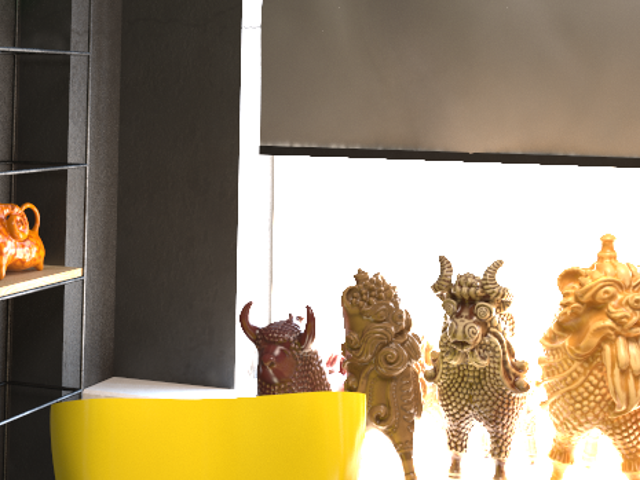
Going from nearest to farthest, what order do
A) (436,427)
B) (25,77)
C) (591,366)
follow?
1. (591,366)
2. (436,427)
3. (25,77)

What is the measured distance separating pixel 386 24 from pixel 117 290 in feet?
4.14

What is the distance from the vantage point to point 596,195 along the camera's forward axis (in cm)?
376

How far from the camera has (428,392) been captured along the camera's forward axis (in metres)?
3.36

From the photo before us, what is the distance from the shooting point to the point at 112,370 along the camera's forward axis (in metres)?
4.12

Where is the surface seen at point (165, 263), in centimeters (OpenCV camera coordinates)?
(-50, 7, 402)

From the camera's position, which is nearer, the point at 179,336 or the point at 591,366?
the point at 591,366

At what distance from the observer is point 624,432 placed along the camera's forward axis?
9.50 feet

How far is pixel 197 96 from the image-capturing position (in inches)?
154

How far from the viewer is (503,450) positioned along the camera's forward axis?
308 centimetres

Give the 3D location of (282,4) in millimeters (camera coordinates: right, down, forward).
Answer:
(-118, -734, 3765)

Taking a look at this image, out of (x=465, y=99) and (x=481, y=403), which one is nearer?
(x=481, y=403)

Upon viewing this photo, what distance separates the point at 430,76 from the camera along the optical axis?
142 inches

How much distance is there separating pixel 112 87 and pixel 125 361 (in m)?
0.89

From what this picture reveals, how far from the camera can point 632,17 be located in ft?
11.1

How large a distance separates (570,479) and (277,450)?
3.23 ft

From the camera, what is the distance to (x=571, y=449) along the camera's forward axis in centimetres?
300

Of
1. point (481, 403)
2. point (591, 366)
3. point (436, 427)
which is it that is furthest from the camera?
point (436, 427)

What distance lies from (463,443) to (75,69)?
5.37ft

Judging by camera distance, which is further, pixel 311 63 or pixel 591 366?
pixel 311 63

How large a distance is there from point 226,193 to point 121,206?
381 mm

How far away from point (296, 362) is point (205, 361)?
91 cm

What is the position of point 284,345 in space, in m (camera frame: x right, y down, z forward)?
(-0.09, 0.26, 3.14)
